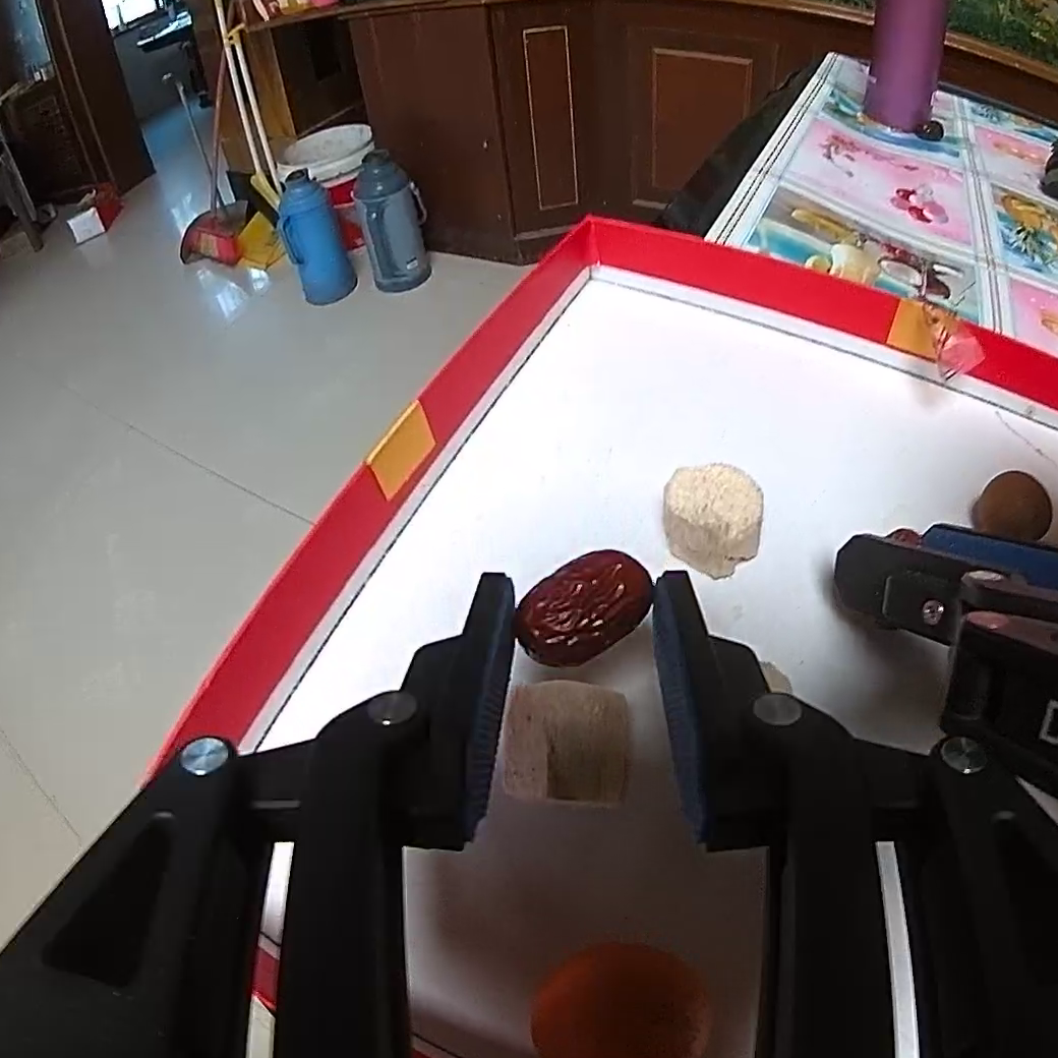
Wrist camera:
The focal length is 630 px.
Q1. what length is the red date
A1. 2.8 cm

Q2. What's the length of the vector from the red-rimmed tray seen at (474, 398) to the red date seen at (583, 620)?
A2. 9.9 cm

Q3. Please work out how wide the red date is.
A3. 1.9 cm

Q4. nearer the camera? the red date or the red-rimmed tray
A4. the red date

